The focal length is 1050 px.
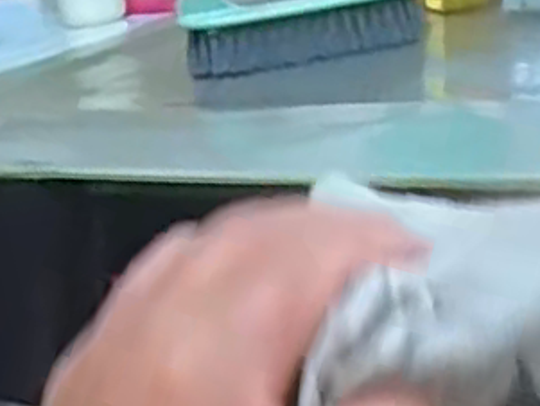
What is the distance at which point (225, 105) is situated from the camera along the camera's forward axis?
1.954 feet

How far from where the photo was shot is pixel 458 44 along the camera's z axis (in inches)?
26.80

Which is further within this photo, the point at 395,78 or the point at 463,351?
the point at 395,78

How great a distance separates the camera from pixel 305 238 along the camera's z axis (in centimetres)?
24.4

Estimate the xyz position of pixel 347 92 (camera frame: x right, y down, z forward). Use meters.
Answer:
(0.044, -0.062, 0.597)

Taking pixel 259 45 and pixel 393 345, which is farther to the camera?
pixel 259 45

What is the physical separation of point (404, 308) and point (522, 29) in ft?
1.360

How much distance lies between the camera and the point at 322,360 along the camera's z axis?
0.753 feet

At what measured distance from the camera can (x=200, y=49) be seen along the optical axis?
1.924 feet

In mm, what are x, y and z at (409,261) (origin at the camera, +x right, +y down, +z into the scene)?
(33, 14, 246)

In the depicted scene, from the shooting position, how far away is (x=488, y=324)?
0.750ft

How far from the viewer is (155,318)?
23.5 centimetres

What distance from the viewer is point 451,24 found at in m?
0.682

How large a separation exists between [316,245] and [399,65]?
375mm

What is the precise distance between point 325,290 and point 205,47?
37.0 cm

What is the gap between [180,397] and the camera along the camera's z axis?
21.9 centimetres

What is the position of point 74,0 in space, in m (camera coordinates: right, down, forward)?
(-0.190, -0.196, 1.054)

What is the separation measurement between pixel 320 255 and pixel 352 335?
0.077 ft

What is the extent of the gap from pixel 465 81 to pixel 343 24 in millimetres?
107

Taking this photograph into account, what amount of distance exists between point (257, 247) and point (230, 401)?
0.043m
